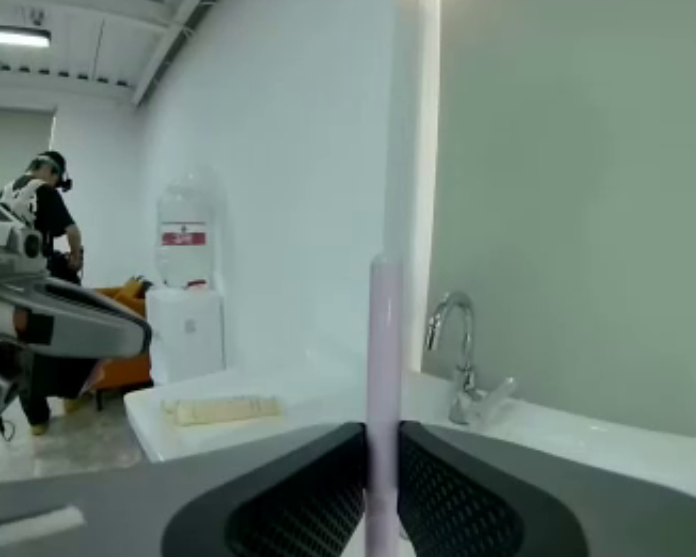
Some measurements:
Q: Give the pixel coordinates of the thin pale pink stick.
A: 383,372
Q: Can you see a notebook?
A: no
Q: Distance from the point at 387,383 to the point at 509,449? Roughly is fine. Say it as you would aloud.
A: five centimetres
